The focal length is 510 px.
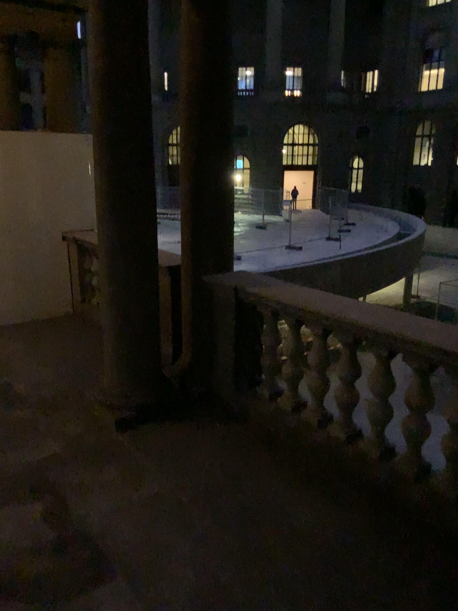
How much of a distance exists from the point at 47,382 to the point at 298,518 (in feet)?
8.14

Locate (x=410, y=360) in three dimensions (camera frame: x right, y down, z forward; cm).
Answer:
(90, 31, 251)

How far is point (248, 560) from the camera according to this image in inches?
92.4

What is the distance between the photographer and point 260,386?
3521mm

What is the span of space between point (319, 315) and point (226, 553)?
4.38 feet

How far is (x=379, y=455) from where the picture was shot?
110 inches

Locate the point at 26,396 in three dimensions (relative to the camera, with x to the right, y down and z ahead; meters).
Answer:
(-1.59, 0.77, 3.98)

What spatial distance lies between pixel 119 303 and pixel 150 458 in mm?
1035

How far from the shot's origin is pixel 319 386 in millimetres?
3076

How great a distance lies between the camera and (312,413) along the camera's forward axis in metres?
3.14

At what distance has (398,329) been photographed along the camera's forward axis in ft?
8.15

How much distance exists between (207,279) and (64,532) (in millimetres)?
1934

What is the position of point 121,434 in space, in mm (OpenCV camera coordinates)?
(-721, 919, 3432)

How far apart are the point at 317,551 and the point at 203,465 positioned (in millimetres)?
916

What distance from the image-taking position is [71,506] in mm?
2707

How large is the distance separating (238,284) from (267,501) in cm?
140

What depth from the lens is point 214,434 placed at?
11.3 ft

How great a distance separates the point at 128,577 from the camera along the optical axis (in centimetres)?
225
